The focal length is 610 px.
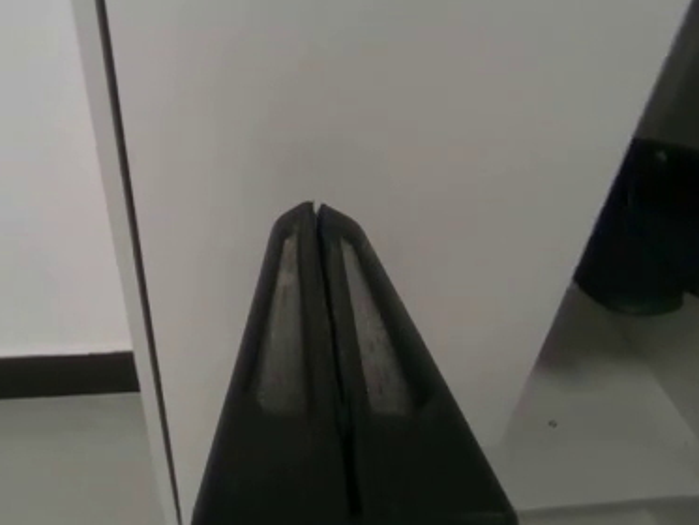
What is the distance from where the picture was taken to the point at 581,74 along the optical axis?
26.4cm

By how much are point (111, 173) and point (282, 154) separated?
0.070m

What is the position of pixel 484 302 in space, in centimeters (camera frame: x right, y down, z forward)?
(7.1, 2.2, 34.5)

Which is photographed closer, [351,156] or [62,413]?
[351,156]

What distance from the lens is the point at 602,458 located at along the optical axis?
585 millimetres

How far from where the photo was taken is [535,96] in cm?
26.6

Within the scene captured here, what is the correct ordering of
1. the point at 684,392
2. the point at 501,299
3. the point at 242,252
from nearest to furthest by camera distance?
1. the point at 242,252
2. the point at 501,299
3. the point at 684,392

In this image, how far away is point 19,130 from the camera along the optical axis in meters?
0.488

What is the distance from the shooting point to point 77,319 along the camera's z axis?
63.1 centimetres

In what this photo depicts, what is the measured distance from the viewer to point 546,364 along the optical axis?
64.3 cm

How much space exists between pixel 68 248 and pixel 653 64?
508 mm

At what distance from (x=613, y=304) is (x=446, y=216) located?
17.7 cm

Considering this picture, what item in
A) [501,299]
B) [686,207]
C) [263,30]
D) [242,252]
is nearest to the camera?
[263,30]

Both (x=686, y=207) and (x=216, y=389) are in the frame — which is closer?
(x=216, y=389)

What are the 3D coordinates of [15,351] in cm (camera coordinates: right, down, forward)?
(-37.1, 10.0, 63.7)

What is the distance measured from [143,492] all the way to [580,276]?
0.476 meters

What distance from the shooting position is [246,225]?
0.886 feet

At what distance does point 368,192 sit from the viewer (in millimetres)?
276

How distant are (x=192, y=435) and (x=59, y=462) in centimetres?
36.8

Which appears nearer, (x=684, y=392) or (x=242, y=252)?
(x=242, y=252)

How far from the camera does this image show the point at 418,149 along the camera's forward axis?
269 mm

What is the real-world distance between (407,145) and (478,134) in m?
0.032

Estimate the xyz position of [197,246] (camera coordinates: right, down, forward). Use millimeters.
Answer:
(-69, -7, 271)
